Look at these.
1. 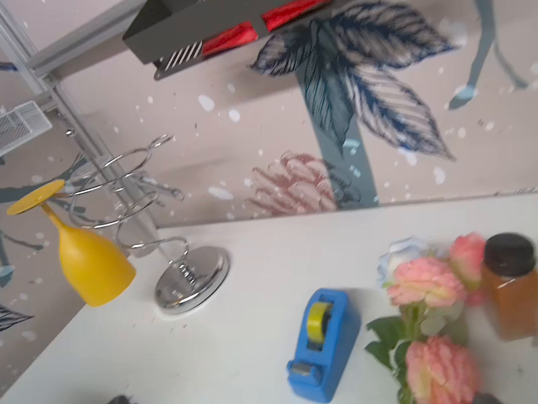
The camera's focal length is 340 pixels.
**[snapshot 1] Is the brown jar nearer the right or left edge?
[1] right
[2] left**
1

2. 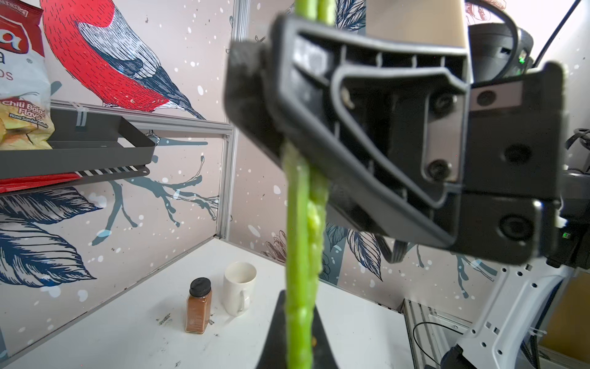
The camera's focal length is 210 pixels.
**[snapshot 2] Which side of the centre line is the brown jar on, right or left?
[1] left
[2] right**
1

